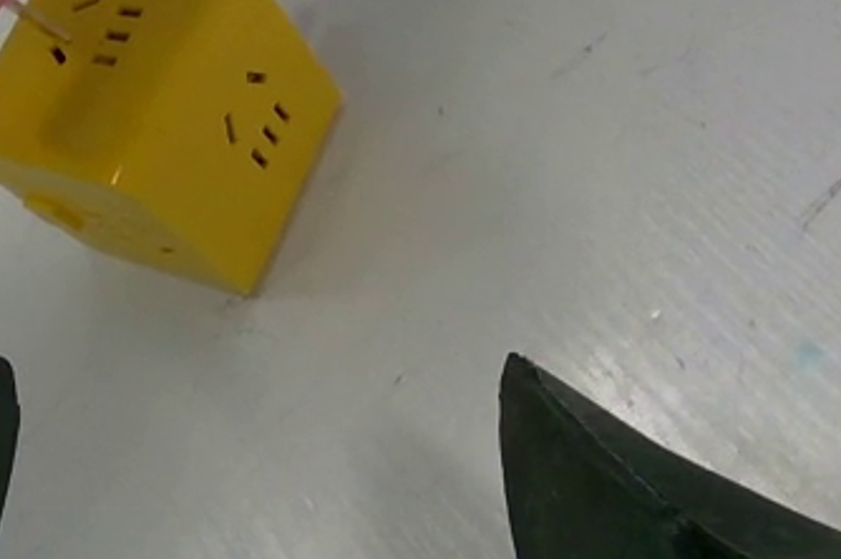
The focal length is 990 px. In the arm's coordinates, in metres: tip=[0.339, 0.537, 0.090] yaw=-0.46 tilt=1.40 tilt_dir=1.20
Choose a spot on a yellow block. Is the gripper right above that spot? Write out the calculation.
Yellow block: pixel (162, 137)
Spot straight below the gripper: (413, 505)
Offset right in the picture ≈ -0.031 m
Offset up in the picture ≈ 0.066 m
Picture right, in the arm's axes = (cos(yaw), sin(yaw)) = (cos(-0.46), sin(-0.46)) = (0.896, -0.444)
Picture up, in the arm's axes = (-sin(yaw), cos(yaw)) = (0.444, 0.896)
Move = offset right × picture right + offset up × picture up = -0.031 × (0.896, -0.444) + 0.066 × (0.444, 0.896) = (0.002, 0.073) m
Target = tip + move = (0.339, 0.537) + (0.002, 0.073) = (0.341, 0.610) m
Length of the move = √(0.002² + 0.073²) = 0.073 m
Lined up (within 0.02 m)? 0.073 ≥ 0.02, so no
